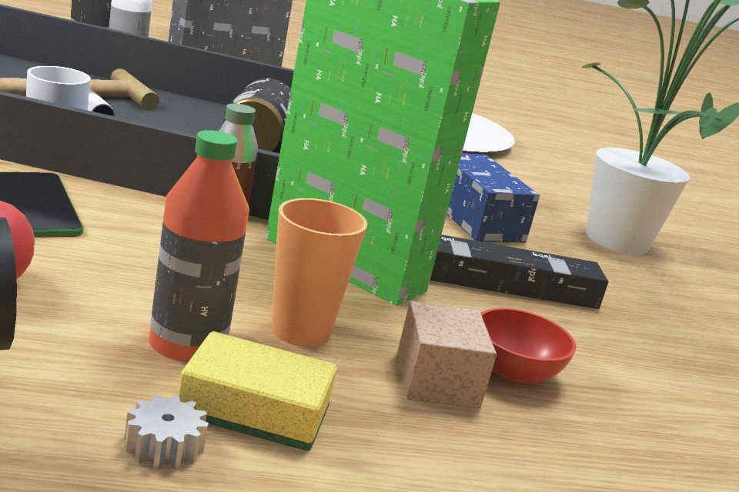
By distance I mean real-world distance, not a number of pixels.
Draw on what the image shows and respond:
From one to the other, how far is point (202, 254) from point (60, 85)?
0.467m

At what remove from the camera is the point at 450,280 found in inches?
38.66

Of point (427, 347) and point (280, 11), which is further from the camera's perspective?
point (280, 11)

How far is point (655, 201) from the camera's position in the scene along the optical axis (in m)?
1.134

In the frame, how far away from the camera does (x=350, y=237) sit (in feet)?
2.500

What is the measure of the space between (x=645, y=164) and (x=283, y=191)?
478 mm

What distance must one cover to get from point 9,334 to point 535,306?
1.846ft

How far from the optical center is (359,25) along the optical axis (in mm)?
866

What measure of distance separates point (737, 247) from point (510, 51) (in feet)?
3.767

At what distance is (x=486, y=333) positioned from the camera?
779 millimetres

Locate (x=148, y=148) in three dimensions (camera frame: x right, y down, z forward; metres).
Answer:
(-0.242, -0.106, 1.024)

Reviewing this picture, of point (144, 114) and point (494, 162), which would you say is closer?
point (494, 162)

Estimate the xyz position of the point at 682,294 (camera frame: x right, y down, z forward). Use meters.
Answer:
(0.364, 0.056, 1.089)

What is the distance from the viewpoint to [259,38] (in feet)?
4.874

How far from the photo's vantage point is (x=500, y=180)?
1134mm

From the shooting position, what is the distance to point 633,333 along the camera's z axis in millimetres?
964

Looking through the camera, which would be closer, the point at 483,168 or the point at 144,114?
the point at 483,168
